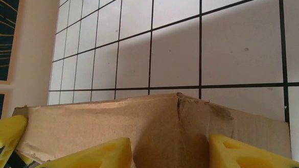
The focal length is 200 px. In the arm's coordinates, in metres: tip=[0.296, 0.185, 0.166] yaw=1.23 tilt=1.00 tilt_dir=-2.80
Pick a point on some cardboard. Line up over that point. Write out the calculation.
Cardboard: at (77, 122)
Going straight down, the gripper lands at: (167, 147)
Error right in the picture ≈ -0.080 m
Error up in the picture ≈ 0.012 m
Picture right, in the arm's axes = (cos(yaw), sin(yaw)) = (cos(1.23), sin(1.23)) = (0.334, 0.942)
Picture up, in the arm's axes = (-sin(yaw), cos(yaw)) = (-0.942, 0.334)
Move = error right × picture right + error up × picture up = -0.080 × (0.334, 0.942) + 0.012 × (-0.942, 0.334) = (-0.038, -0.071) m
Goal = tip + move = (0.296, 0.185) + (-0.038, -0.071) = (0.258, 0.114) m
Distance to move = √((-0.038)² + (-0.071)²) = 0.081 m
Lined up before the move (within 0.02 m)? 0.081 ≥ 0.02, so no
